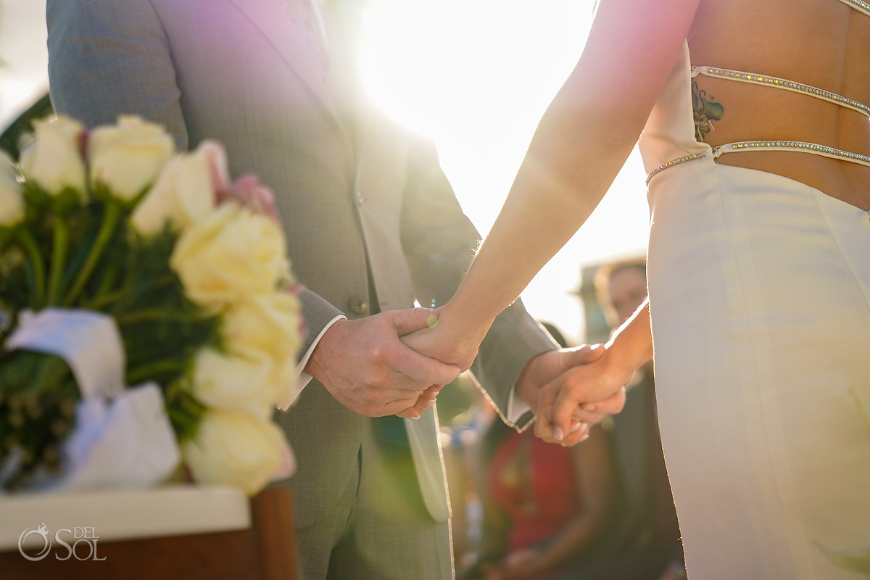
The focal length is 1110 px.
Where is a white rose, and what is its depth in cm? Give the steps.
Location: (230, 257)
Opposite edges: (175, 271), (283, 241)
Apparent size = √((283 − 175)² + (271 − 241)²) = 112 px
Physical size ≈ 6.3 cm
Depth = focal length × physical size / apparent size = 1110 × 6.3 / 112 = 62.4 cm
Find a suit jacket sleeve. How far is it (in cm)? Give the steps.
Location: (446, 269)
Opposite edges: (412, 138), (530, 417)
Apparent size = √((530 − 412)² + (417 − 138)²) = 303 px
Physical size ≈ 33.0 cm
Depth = focal length × physical size / apparent size = 1110 × 33.0 / 303 = 120.9 cm
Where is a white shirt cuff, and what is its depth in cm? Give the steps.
Location: (304, 361)
Opposite edges: (283, 409), (339, 314)
Apparent size = √((339 − 283)² + (409 − 314)²) = 110 px
Physical size ≈ 10.2 cm
Depth = focal length × physical size / apparent size = 1110 × 10.2 / 110 = 102.9 cm
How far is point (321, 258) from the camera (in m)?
1.047
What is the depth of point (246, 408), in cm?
62.2
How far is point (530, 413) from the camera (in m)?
1.217
